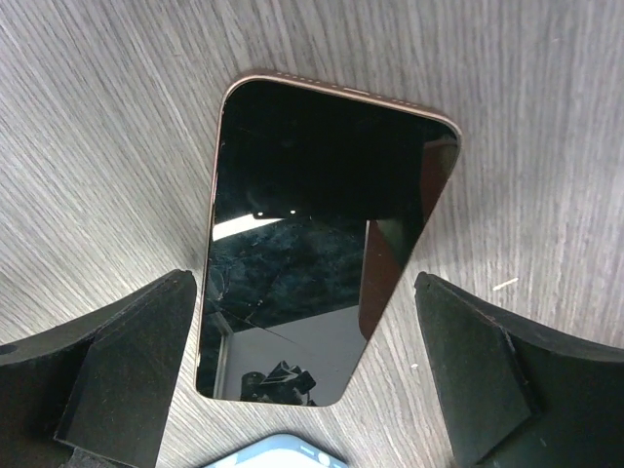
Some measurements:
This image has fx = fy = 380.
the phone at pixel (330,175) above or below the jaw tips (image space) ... above
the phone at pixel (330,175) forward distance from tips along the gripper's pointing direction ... 0.015m
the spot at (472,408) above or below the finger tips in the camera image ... below
